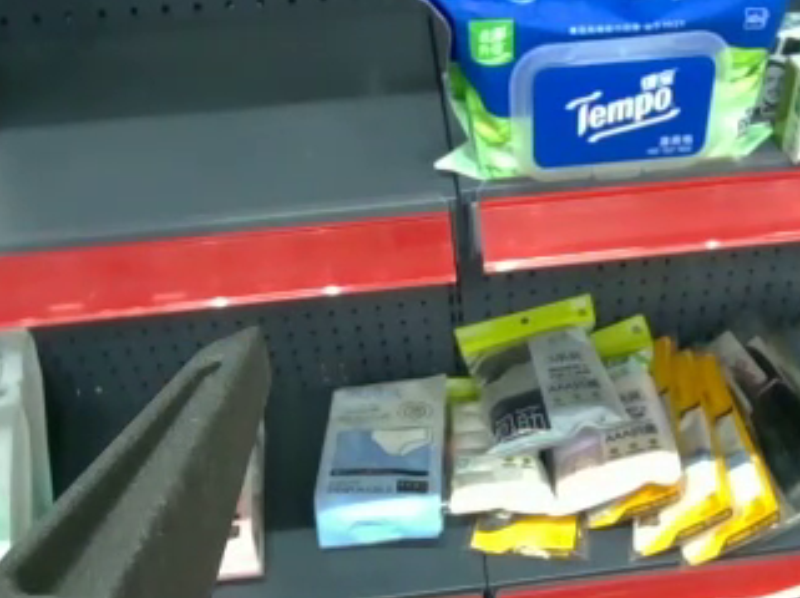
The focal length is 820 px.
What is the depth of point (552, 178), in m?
0.451
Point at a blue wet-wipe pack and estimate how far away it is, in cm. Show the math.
Pixel: (606, 66)
Edge pixels: (448, 86), (768, 56)
Apparent span = √((768 − 448)² + (86 − 56)²) = 321 px
Actual span ≈ 16.6 cm
Distance = focal length × actual span / apparent span = 820 × 16.6 / 321 = 42.4 cm
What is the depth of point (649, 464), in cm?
74.9
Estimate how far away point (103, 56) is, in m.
0.611
